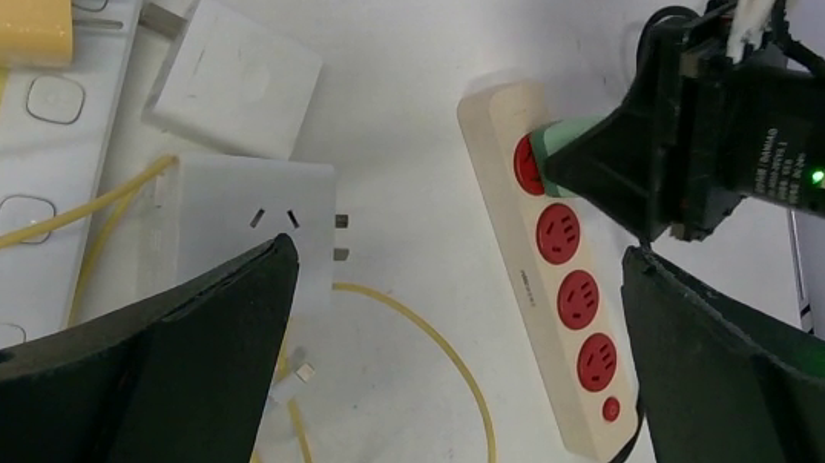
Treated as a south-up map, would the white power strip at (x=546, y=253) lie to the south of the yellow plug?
no
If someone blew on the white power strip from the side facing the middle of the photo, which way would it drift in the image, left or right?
right
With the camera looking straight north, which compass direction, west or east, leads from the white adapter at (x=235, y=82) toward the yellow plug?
west
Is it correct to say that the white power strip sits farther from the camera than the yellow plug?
yes
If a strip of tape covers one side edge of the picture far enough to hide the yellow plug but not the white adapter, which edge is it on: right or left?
left
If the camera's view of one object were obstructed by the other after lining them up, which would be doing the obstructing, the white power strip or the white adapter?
the white adapter
